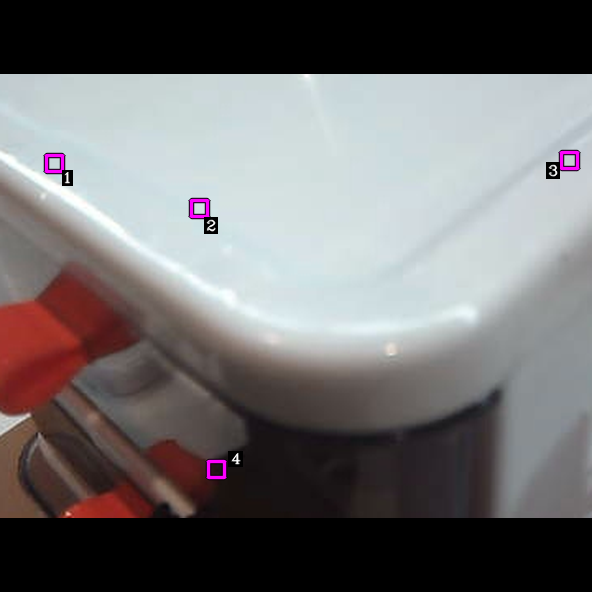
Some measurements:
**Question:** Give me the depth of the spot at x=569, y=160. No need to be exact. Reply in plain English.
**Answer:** The spot at x=569, y=160 sits about 8 centimetres away.

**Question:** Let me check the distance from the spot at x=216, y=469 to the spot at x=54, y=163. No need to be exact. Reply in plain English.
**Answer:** The distance is about 4 centimetres.

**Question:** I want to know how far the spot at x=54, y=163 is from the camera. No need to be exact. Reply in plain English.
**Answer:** Maybe 9 centimetres.

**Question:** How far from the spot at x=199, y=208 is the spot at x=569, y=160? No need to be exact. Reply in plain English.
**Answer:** roughly 4 centimetres

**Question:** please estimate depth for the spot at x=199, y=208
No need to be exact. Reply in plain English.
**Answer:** About 8 centimetres.

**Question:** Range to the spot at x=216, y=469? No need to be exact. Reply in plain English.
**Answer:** Roughly 10 centimetres.

